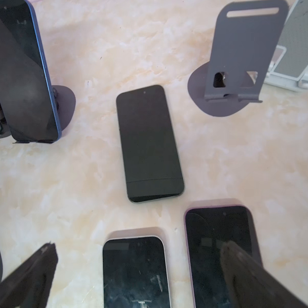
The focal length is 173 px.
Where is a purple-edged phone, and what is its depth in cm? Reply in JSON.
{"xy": [209, 256], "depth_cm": 17.9}
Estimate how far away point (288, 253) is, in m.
0.177
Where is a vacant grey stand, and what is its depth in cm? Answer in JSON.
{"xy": [239, 53], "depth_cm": 17.1}
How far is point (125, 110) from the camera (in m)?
0.242
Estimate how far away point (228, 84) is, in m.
0.191
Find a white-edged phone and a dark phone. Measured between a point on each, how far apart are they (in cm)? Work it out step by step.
White-edged phone: pixel (135, 272), depth ≈ 18.6 cm
Dark phone: pixel (148, 144), depth ≈ 22.4 cm
Offset across the image ≈ 13.2 cm
Depth offset = 22.4 − 18.6 = 3.8 cm
Straight-line distance = √(offset across the image² + depth offset²) = √(13.2² + 3.8²) = 13.7 cm
